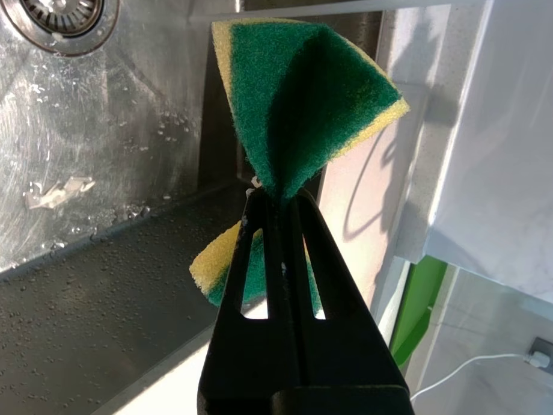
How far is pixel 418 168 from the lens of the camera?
62.8 centimetres

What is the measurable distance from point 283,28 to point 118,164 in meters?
0.377

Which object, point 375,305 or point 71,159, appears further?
point 375,305

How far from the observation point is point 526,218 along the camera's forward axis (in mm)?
571

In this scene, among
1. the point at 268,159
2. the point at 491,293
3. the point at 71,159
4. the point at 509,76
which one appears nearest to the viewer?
the point at 268,159

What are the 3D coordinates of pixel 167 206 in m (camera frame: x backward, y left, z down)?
(-0.521, 0.147, -0.001)

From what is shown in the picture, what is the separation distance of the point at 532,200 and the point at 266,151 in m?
0.561

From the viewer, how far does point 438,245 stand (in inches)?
26.02

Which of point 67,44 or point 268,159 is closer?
point 268,159

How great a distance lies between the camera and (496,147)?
1.830 feet

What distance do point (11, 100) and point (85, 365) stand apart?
0.250m

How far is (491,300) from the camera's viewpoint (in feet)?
3.409

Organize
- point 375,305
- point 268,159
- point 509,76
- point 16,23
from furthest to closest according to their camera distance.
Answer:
point 375,305 → point 509,76 → point 16,23 → point 268,159

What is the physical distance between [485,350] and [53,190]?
1.134 meters

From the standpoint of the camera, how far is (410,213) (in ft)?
2.182

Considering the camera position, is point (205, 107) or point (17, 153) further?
point (205, 107)

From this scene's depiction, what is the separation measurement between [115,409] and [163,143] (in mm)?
314

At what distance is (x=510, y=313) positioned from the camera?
1.023 m

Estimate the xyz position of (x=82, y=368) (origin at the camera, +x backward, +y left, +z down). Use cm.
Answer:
(-30.7, 16.0, 13.3)

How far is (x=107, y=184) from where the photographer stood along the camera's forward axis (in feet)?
1.467

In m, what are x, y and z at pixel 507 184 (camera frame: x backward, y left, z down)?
(-0.568, -0.318, -0.031)

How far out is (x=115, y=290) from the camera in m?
0.385

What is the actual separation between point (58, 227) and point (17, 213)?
4.5cm
